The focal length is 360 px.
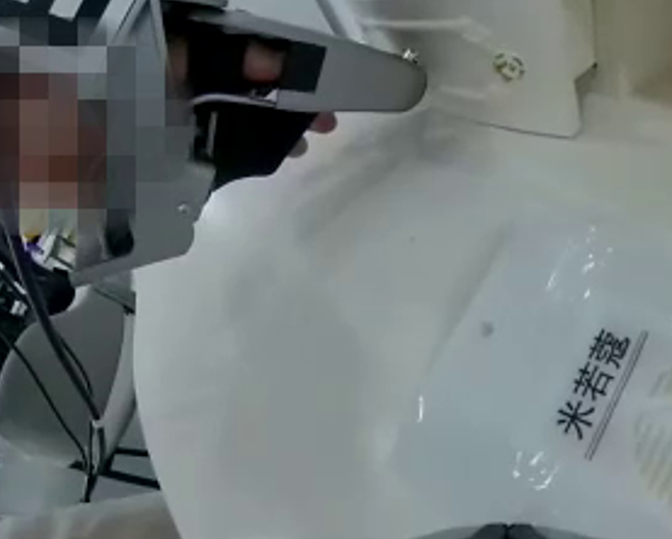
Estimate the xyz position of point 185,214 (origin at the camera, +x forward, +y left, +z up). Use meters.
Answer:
(0.174, 0.066, 0.024)

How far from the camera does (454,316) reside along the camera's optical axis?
5.04 inches

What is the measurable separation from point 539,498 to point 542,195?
0.387 ft

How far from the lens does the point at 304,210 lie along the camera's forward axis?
22.8 cm

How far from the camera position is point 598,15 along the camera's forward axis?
12.2 cm

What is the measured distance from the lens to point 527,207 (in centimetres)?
13.6

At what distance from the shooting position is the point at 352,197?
20.7cm

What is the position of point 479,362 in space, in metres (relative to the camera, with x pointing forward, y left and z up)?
(0.110, -0.044, -0.030)

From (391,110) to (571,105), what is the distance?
3.20 inches

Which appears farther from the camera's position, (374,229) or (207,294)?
(207,294)

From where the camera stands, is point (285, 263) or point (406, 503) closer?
point (406, 503)

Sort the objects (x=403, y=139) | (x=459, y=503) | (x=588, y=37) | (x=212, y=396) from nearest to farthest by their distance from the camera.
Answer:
(x=459, y=503) → (x=588, y=37) → (x=212, y=396) → (x=403, y=139)

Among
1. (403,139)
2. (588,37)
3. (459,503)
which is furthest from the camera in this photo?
(403,139)

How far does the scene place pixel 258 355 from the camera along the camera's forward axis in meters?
0.18

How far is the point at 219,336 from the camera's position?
20.8cm

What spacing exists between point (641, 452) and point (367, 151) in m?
0.21

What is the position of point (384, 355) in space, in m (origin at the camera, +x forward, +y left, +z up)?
(0.137, -0.017, -0.032)

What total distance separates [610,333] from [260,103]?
152 millimetres

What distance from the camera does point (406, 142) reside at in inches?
8.37

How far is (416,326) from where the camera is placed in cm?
13.6

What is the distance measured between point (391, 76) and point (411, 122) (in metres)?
0.07

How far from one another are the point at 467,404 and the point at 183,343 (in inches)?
7.07

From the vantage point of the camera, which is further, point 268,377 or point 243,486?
point 268,377
